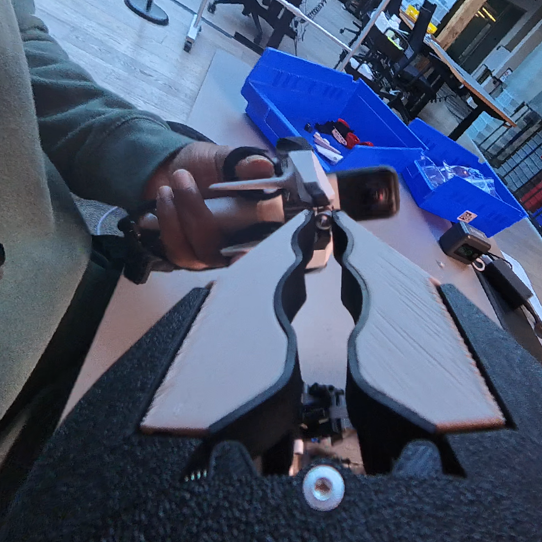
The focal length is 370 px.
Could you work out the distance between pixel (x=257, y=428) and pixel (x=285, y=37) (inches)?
Looks like 150.8 in.
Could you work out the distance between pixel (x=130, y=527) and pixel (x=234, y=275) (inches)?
Looks like 2.3 in.
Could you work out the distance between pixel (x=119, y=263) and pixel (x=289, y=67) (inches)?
Looks like 17.1 in.
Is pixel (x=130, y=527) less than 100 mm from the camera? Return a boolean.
True
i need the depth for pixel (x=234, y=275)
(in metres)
Roughly 0.102 m from the viewpoint.
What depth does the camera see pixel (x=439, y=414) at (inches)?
2.5 in.
